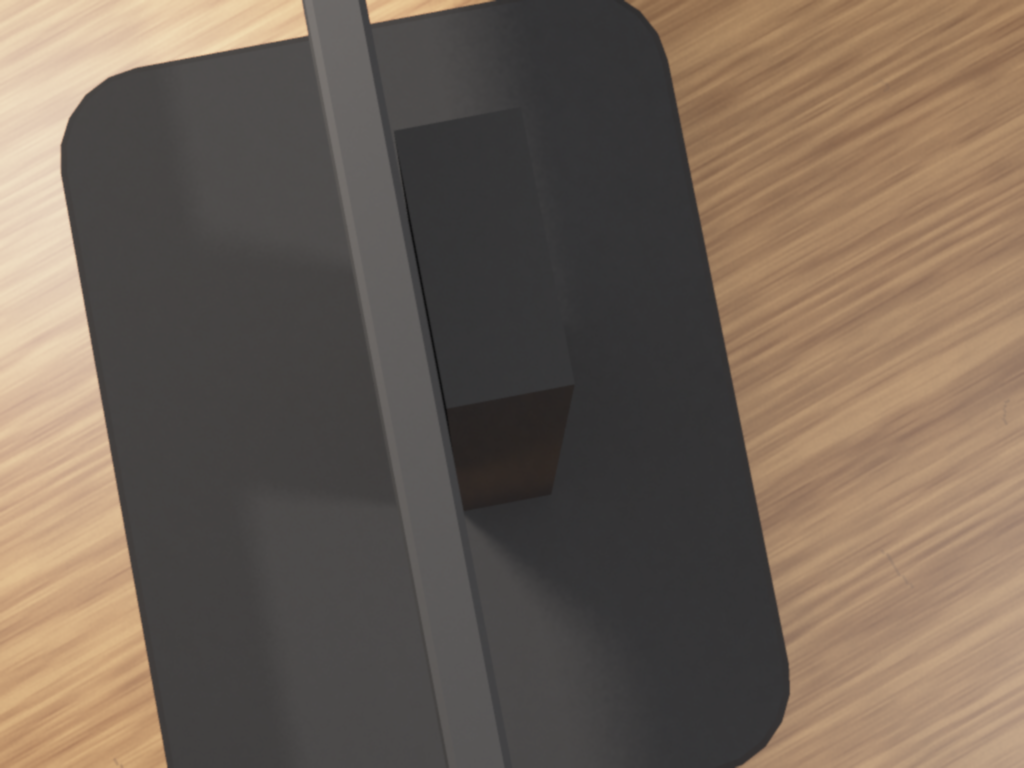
[request] Report the depth value at point <341, 268>. Report lengths in cm. Answer in JSON.
[reply] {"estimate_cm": 92.3}
[request] Find the depth of point <279, 88>. Report lengths in cm. Answer in JSON.
[reply] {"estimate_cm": 92.8}
[request] Point <617, 557> — depth in cm? Answer in JSON.
[reply] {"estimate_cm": 91.4}
[request] Depth reading at point <573, 574> in cm? Answer in JSON.
[reply] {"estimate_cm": 91.4}
[request] How far is point <321, 230> from where the picture was taken in cm? Answer in JSON.
[reply] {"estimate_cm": 92.4}
[request] For the log: distance between point <341, 268> and point <321, 230> in cm? Answer in JSON.
[reply] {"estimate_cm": 1.2}
[request] Estimate how far from the lens point <149, 207> is. Report lengths in cm. Answer in JSON.
[reply] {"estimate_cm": 92.4}
[request] Now find how far point <573, 574> is from point <582, 89>. Report lengths in cm. Answer in JSON.
[reply] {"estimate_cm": 13.3}
